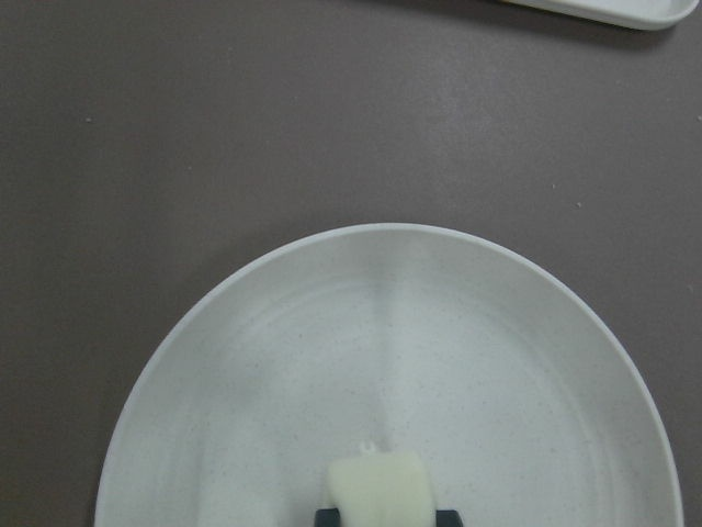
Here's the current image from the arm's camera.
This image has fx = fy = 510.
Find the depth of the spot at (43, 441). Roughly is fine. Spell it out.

one hundred eighty-seven millimetres

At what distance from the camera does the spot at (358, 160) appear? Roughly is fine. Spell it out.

two hundred thirty-two millimetres

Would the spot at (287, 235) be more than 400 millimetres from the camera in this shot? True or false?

false

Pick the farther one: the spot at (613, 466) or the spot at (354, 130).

the spot at (354, 130)

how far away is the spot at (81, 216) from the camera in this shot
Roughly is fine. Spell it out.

two hundred ten millimetres

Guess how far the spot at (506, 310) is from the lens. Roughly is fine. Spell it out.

two hundred nine millimetres

